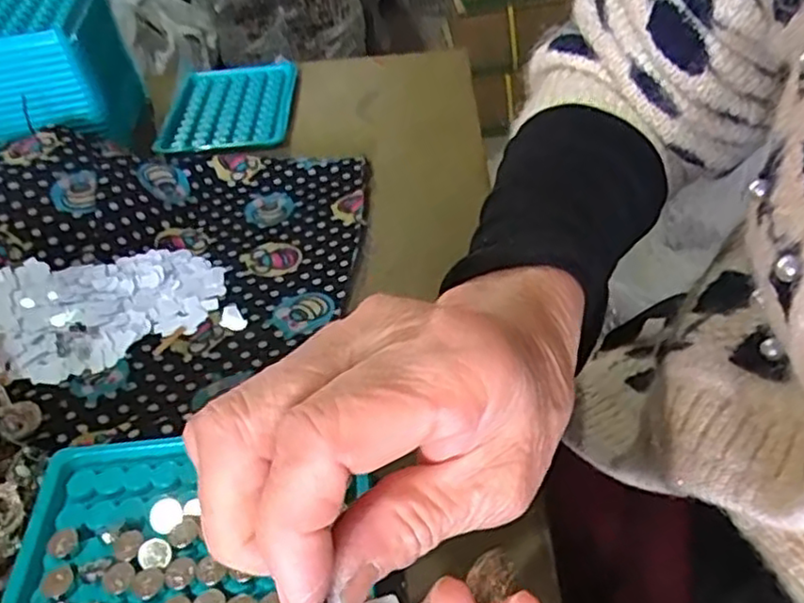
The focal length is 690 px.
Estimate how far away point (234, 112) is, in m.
0.542
